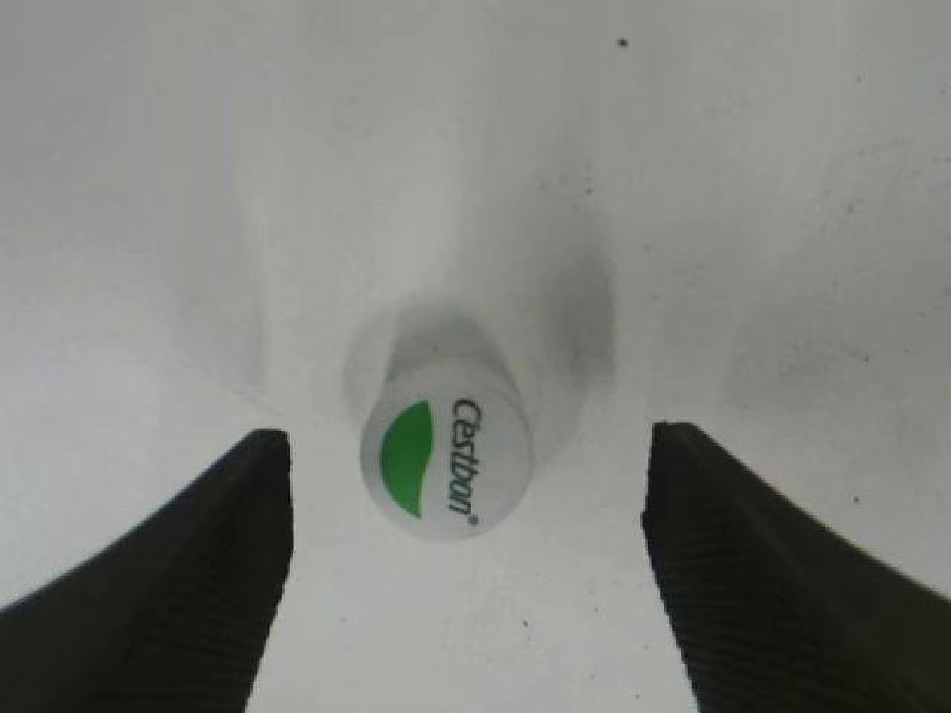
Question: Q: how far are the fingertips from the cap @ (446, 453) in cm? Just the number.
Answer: 0.7

